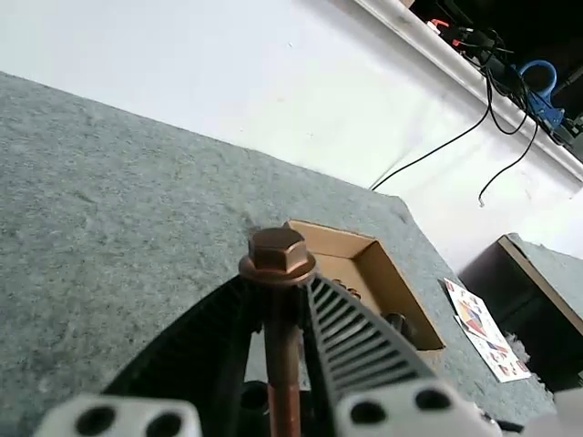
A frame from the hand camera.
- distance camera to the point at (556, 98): 885mm
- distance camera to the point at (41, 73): 428mm
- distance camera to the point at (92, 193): 356mm
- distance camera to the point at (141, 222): 364mm
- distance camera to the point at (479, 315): 691mm
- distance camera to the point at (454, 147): 814mm
